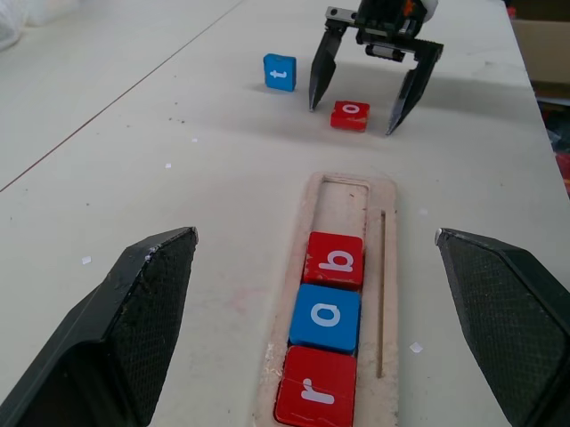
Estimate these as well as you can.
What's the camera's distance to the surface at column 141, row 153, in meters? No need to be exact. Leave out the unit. 0.28
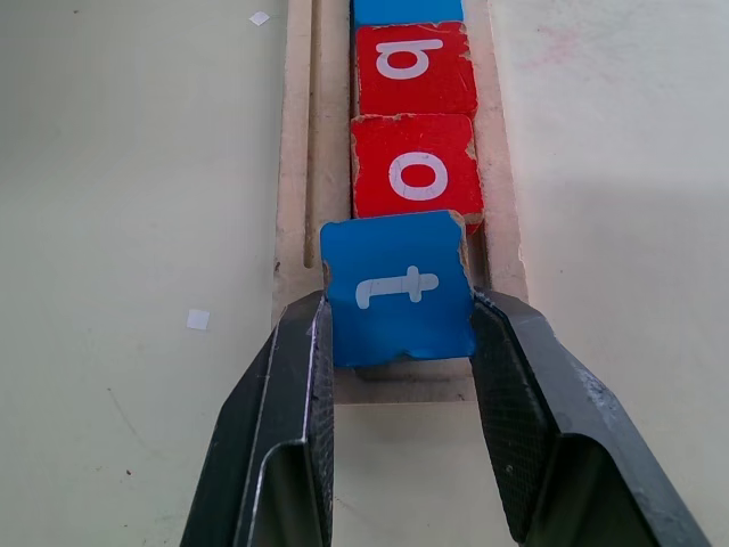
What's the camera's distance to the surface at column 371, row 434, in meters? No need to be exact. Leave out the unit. 0.10
